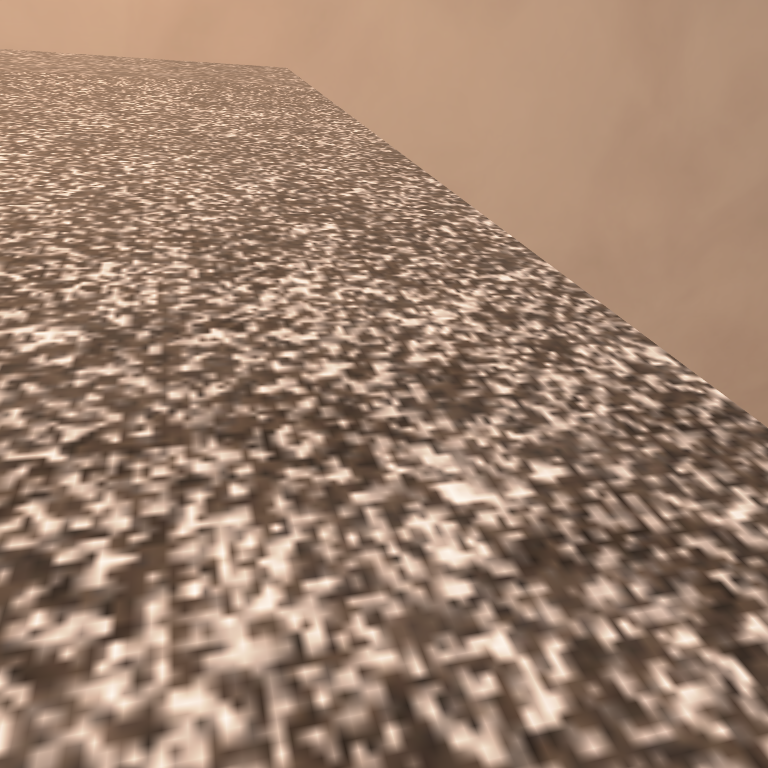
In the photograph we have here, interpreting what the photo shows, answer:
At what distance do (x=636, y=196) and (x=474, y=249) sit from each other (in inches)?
66.13

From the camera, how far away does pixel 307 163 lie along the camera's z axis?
0.53 meters

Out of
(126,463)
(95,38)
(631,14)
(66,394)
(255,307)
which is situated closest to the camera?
(126,463)

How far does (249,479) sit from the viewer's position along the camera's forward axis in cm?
18.4

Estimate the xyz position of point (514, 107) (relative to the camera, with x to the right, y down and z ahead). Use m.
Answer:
(0.318, -0.673, 1.649)

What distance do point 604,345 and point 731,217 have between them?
1996mm

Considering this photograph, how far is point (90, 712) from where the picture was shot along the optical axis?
0.12 meters

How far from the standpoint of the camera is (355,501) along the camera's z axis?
0.588 ft

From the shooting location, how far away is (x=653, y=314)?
208.6 centimetres

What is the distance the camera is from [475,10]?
1.51 metres

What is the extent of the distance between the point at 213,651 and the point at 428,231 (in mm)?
305

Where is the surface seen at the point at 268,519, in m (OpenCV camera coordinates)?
(-0.029, 0.034, 0.170)

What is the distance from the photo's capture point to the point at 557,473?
198 millimetres

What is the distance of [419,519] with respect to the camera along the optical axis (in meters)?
0.17

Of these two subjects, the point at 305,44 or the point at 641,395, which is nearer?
the point at 641,395

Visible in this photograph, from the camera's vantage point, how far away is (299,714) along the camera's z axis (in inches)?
4.93

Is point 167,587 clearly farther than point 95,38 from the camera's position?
No

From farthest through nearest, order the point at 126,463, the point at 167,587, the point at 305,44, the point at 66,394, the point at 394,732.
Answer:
the point at 305,44 > the point at 66,394 > the point at 126,463 > the point at 167,587 > the point at 394,732

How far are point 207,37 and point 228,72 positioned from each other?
0.46 metres

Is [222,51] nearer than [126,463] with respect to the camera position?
No

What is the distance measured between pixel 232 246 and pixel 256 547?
8.64 inches

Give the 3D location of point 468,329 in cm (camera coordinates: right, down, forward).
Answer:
(3.5, -2.3, 28.1)

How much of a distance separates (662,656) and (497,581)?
38 mm
